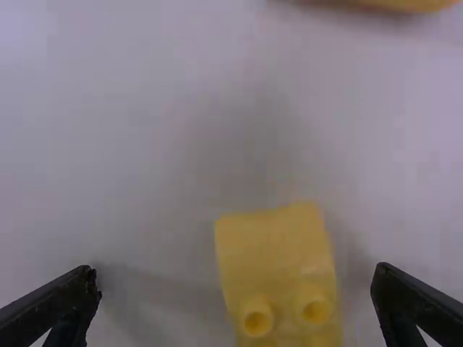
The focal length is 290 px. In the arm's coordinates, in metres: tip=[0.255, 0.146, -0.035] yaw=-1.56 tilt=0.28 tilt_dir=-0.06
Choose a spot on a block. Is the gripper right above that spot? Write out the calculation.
Block: at (279, 267)
Where the gripper would land: (234, 280)
Offset right in the picture ≈ 0.011 m
Offset up in the picture ≈ 0.014 m
Picture right, in the arm's axes = (cos(yaw), sin(yaw)) = (cos(-1.56), sin(-1.56)) = (0.011, -1.000)
Picture up, in the arm's axes = (-sin(yaw), cos(yaw)) = (1.000, 0.011)
Move = offset right × picture right + offset up × picture up = 0.011 × (0.011, -1.000) + 0.014 × (1.000, 0.011) = (0.014, -0.011) m
Target = tip + move = (0.255, 0.146) + (0.014, -0.011) = (0.269, 0.135) m
Length of the move = √(0.014² + (-0.011)²) = 0.018 m
Lined up (within 0.02 m)? 0.018 < 0.02, so yes
